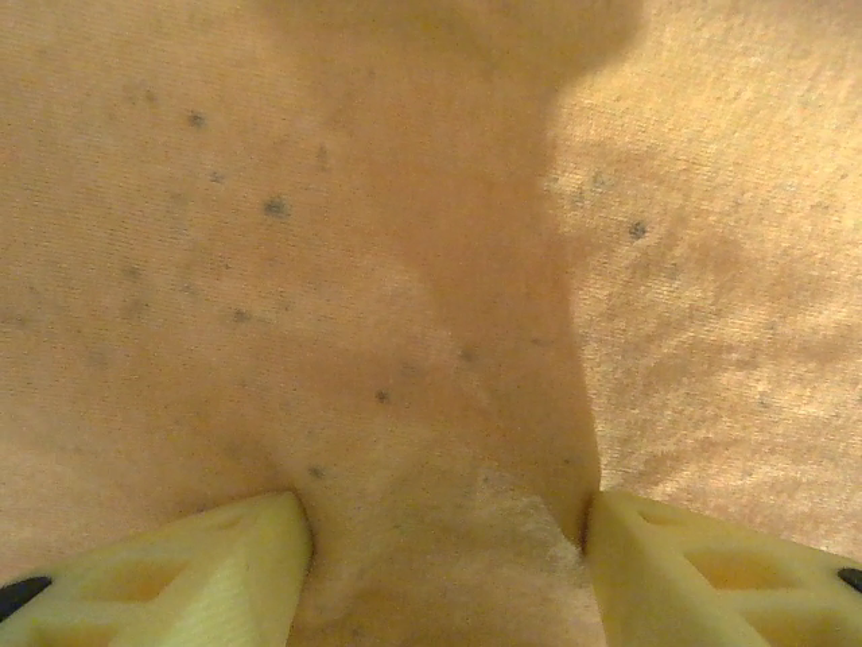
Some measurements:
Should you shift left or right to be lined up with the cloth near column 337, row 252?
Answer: left
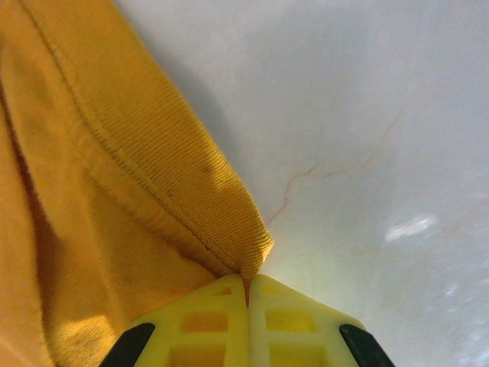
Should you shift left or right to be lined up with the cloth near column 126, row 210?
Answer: left
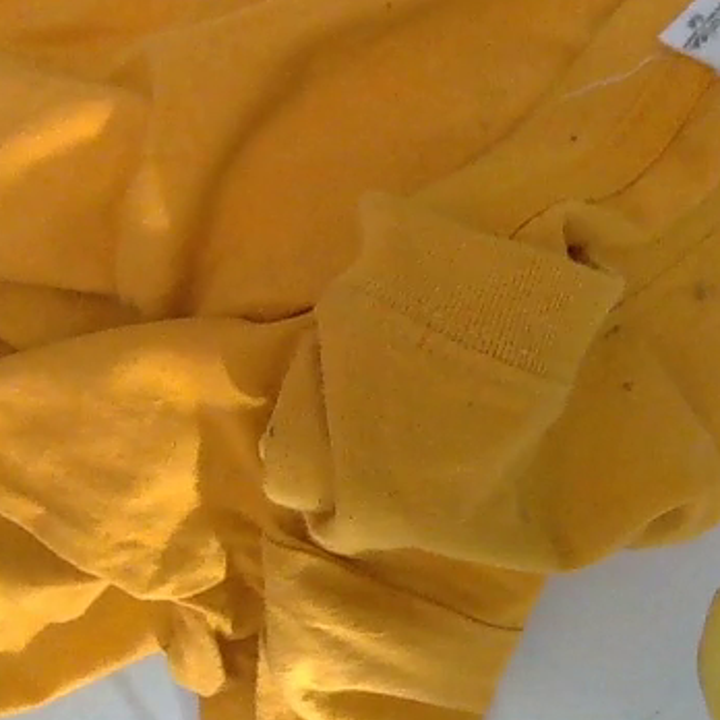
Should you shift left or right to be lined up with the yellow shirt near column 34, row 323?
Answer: left
